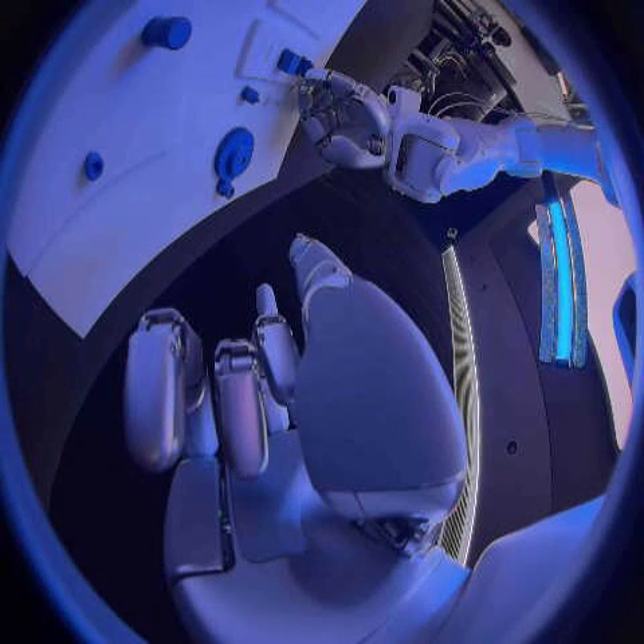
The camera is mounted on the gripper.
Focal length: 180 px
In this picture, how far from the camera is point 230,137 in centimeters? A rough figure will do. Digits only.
15
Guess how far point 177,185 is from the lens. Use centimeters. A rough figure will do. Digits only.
14
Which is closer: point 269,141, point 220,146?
point 220,146
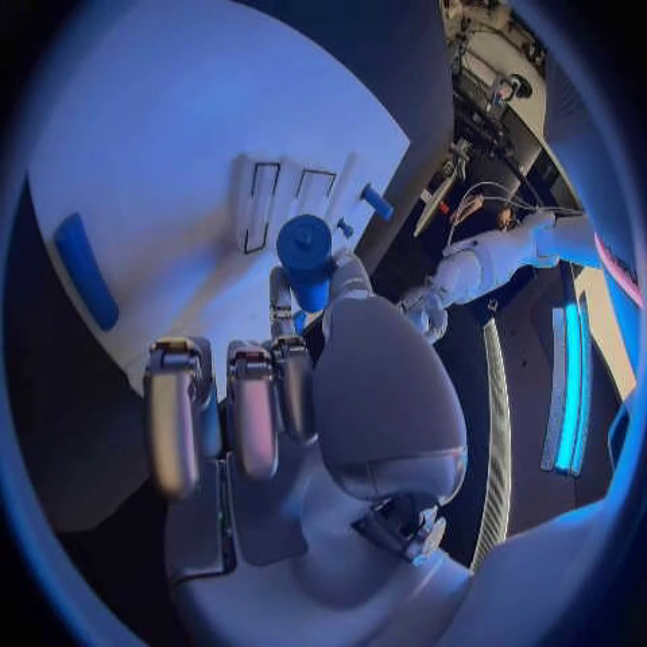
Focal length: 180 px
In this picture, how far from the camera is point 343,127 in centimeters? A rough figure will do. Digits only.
12
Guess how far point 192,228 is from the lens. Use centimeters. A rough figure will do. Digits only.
9
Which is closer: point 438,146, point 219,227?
point 219,227
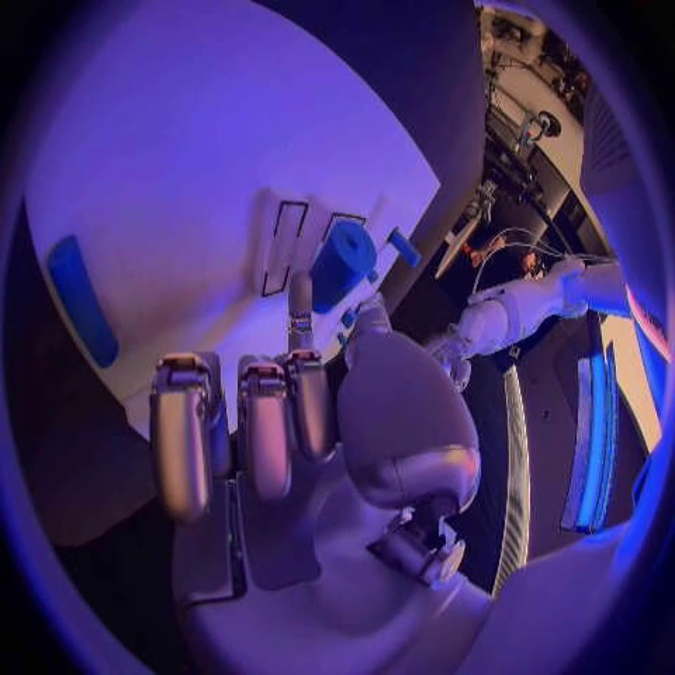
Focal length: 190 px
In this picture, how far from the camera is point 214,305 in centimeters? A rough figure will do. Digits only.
11
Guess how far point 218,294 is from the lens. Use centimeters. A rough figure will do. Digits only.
11
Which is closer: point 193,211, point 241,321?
point 193,211
